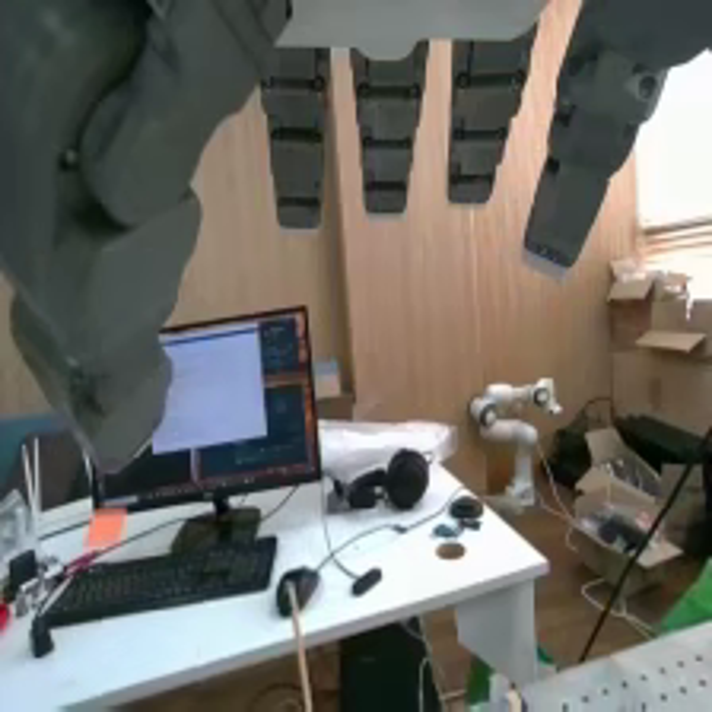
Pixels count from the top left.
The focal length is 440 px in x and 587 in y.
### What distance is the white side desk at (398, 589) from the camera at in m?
0.79

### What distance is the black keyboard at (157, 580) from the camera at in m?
0.88

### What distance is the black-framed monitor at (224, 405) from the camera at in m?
1.04

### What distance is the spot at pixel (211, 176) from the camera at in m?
2.60

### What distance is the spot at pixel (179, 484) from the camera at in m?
1.03

